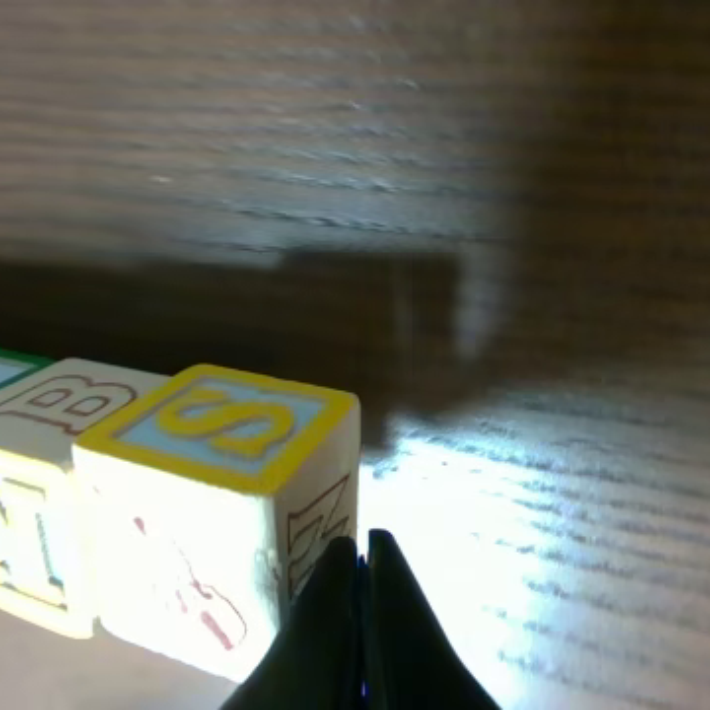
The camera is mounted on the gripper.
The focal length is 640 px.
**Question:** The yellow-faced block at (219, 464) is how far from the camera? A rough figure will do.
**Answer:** 8cm.

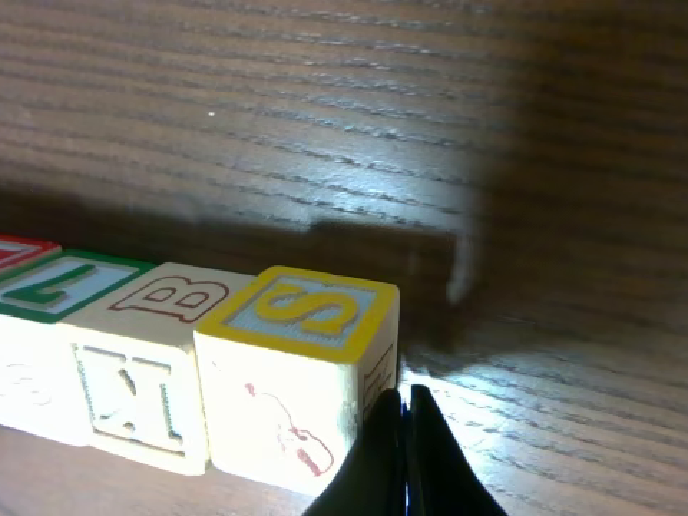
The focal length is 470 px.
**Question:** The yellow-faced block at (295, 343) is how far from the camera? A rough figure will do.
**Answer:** 8cm.

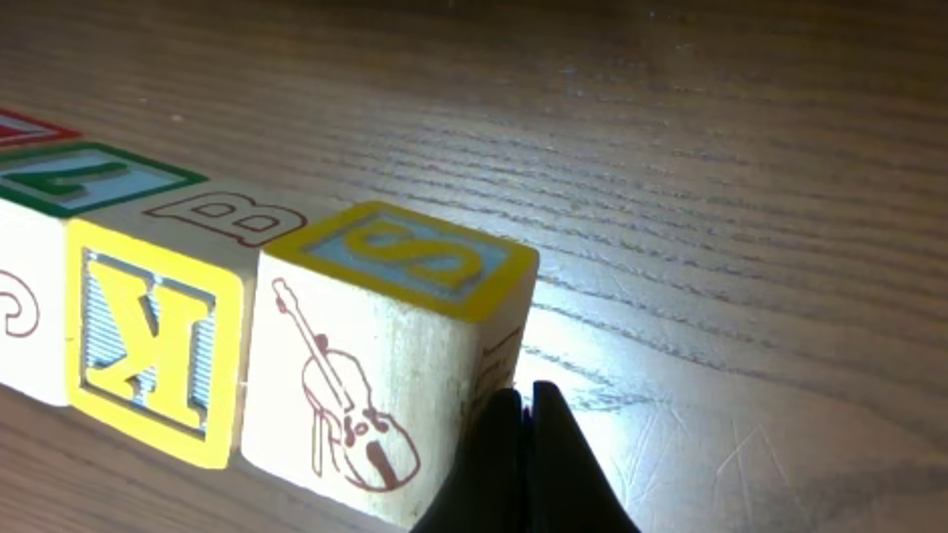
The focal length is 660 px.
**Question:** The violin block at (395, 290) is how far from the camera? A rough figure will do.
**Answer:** 8cm.

